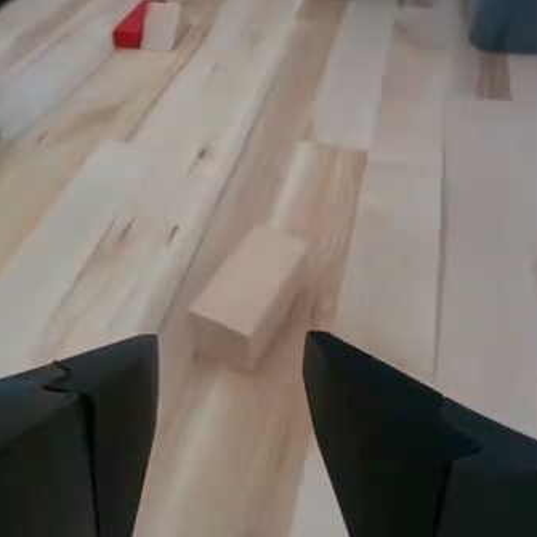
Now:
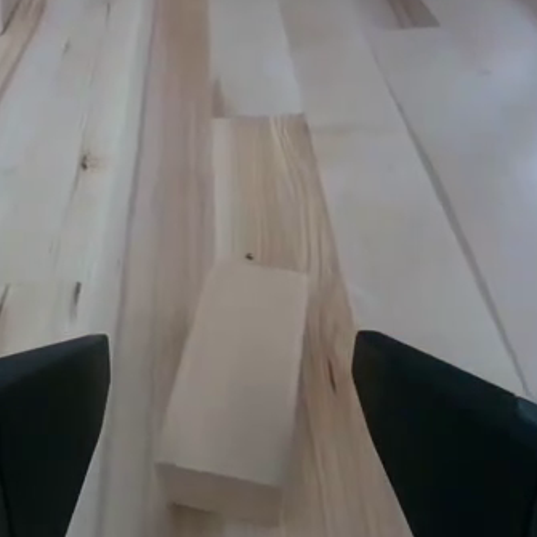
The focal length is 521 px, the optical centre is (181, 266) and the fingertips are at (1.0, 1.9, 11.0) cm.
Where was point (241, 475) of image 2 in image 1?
[231, 325]
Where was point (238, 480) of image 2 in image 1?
[228, 328]
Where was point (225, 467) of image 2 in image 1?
[223, 318]
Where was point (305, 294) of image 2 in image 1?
[302, 253]
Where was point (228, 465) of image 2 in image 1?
[225, 318]
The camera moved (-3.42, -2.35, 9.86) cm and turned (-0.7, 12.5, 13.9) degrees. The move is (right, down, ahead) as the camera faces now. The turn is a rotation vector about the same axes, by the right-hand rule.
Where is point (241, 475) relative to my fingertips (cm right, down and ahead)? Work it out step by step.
Same point in image 1: (231, 325)
Lens distortion: small
Without the rotation = (231, 325) rotated by (0.7, -12.5, -13.9) degrees = (130, 319)
Disparity in y = 319 - 475 = -156 px
Pixels from centre = 319 - 266 = 53 px
Depth = (focal length * move down - pixels from centre * move ahead) / disparity = (521 * (-2.35) - 53 * 9.86) / (-156) = (-1224.35 - 522.58) / (-156) = -1746.93 / (-156) = 11.2 cm
Right of the camera = (x - centre x) * depth / focal length = (241 - 181) * 11.2 / 521 = 1.3 cm
Down from the camera = (y - centre y) * depth / focal length = (475 - 266) * 11.2 / 521 = 4.5 cm
From the fingertips = (right, down, depth) - fingertips = (1.3, 4.5, 11.2) - (1.0, 1.9, 11.0) = (0.3, 2.6, 0.2) cm
Between the fingers? no
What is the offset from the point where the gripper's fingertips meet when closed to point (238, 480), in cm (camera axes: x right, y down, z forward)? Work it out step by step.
Same point in image 1: (228, 328)
Lens distortion: small
Without the rotation = (228, 328) rotated by (0.7, -12.5, -13.9) degrees = (128, 322)
Disparity in y = 322 - 480 = -158 px
Pixels from centre = 322 - 266 = 56 px
Depth = (focal length * move down - pixels from centre * move ahead) / disparity = (521 * (-2.35) - 56 * 9.86) / (-158) = (-1224.35 - 552.16) / (-158) = -1776.51 / (-158) = 11.2 cm
Right of the camera = (x - centre x) * depth / focal length = (238 - 181) * 11.2 / 521 = 1.2 cm
Down from the camera = (y - centre y) * depth / focal length = (480 - 266) * 11.2 / 521 = 4.6 cm
From the fingertips = (right, down, depth) - fingertips = (1.2, 4.6, 11.2) - (1.0, 1.9, 11.0) = (0.2, 2.7, 0.2) cm
Between the fingers? no
